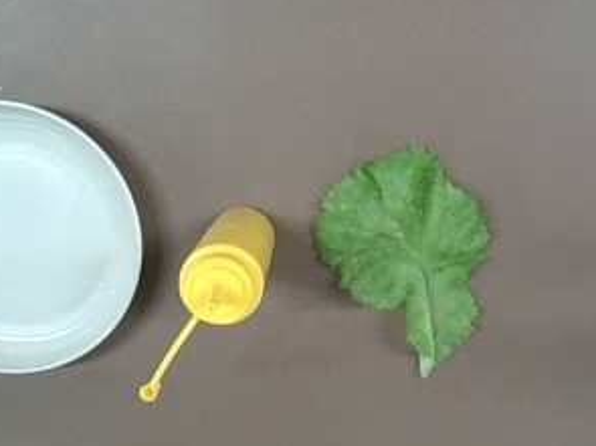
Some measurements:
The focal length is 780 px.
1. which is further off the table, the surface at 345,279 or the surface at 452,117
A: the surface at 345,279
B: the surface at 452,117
A
